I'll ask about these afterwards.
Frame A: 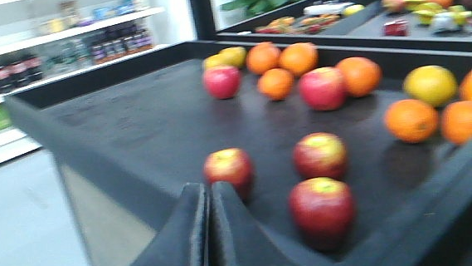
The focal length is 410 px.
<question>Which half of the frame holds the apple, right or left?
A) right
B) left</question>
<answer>A</answer>
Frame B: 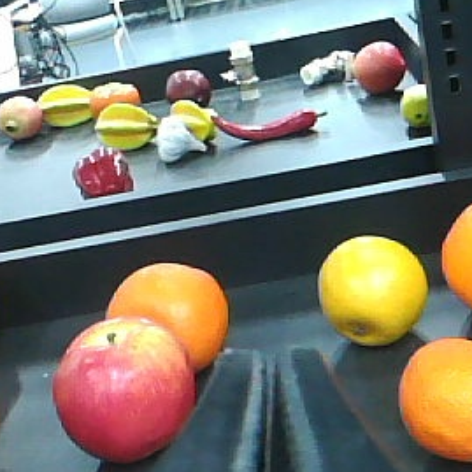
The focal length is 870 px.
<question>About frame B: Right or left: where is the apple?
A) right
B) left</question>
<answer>B</answer>
